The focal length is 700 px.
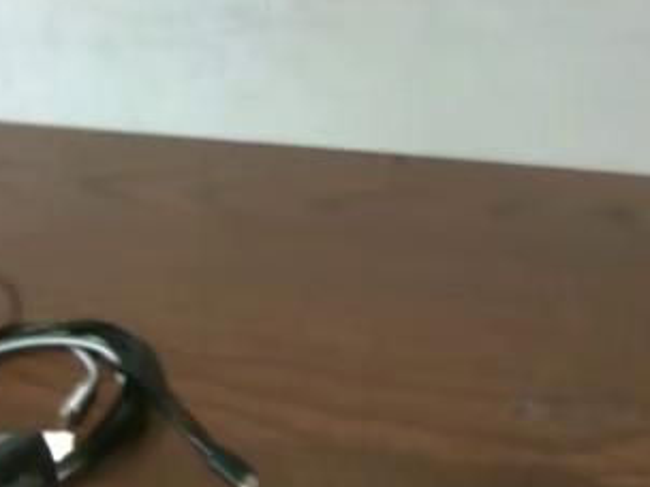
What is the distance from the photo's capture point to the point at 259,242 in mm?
504

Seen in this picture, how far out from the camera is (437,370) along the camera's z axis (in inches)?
14.93

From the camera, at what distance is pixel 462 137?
1.998ft

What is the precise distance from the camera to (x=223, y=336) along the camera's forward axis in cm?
41.3

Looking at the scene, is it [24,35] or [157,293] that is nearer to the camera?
[157,293]

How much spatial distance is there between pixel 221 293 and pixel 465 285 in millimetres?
157

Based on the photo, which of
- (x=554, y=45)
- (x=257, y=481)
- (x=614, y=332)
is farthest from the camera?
(x=554, y=45)

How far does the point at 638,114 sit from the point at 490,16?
0.489 feet

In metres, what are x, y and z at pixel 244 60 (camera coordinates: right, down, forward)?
(-0.069, -0.161, 0.623)

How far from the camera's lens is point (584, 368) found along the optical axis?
376 mm

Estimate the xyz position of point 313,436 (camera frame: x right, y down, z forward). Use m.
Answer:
(-0.005, 0.095, 0.341)

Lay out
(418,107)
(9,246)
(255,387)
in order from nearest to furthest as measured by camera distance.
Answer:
(255,387) → (9,246) → (418,107)

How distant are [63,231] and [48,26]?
23.4 centimetres

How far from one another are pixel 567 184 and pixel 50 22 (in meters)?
0.480

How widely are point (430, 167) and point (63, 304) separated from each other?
0.318 m

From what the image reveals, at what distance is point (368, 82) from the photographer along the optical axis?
1.986 ft

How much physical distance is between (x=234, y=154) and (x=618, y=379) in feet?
1.283

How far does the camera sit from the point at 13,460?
89 mm

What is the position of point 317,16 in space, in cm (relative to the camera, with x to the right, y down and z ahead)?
(-0.5, -19.1, 58.8)

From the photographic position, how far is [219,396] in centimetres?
37.0

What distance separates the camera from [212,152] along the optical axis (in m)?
0.639

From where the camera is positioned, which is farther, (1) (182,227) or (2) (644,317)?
(1) (182,227)

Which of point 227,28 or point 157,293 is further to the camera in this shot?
point 227,28
